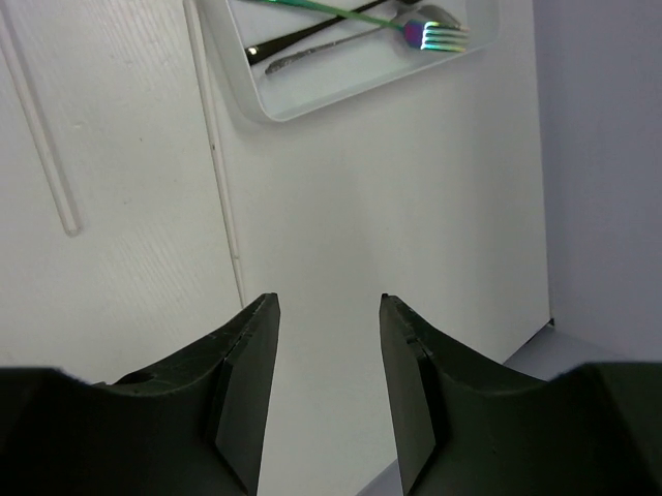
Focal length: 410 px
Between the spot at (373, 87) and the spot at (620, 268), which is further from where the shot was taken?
The spot at (620, 268).
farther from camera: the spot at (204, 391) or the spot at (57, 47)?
The spot at (57, 47).
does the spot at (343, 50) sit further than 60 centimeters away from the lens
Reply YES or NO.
NO.
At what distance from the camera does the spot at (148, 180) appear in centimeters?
27.6 centimeters.
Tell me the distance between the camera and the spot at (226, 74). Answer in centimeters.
28.8 centimeters.
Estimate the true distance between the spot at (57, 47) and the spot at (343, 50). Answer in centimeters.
20.1 centimeters.
